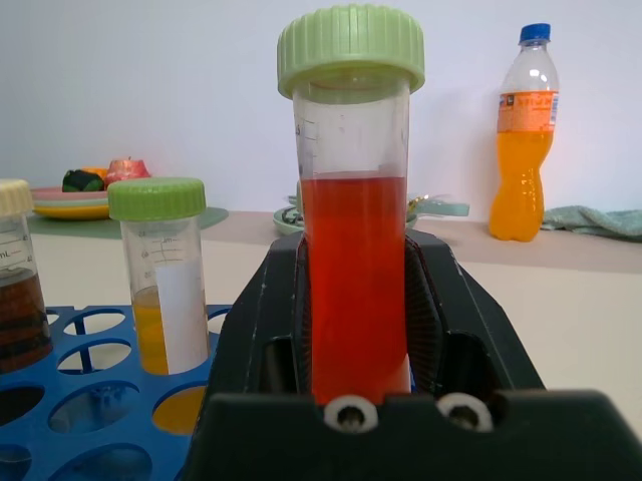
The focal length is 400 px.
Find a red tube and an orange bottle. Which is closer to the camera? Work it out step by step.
Red tube: pixel (352, 270), depth ≈ 8.4 cm
Orange bottle: pixel (524, 136), depth ≈ 46.3 cm
Comparison: 8.4 < 46.3
Closer: red tube
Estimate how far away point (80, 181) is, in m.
0.637
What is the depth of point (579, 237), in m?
0.504
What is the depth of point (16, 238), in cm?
14.6
